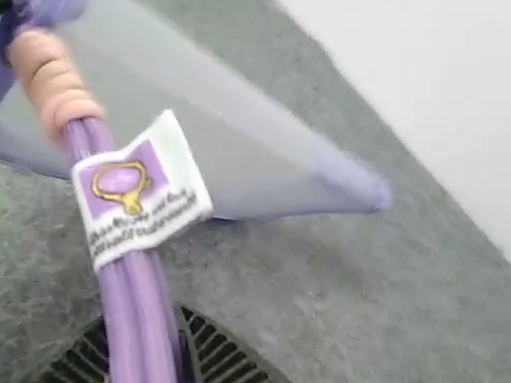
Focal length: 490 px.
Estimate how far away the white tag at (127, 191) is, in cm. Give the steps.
Actual span ≈ 2.8 cm
Edge pixels: (81, 211), (195, 164)
Apparent span = √((195 − 81)² + (211 − 164)²) = 123 px
Depth = focal length × actual span / apparent span = 490 × 2.8 / 123 = 11.2 cm
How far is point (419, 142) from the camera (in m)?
0.49
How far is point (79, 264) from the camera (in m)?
0.30
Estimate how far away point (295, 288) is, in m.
0.35
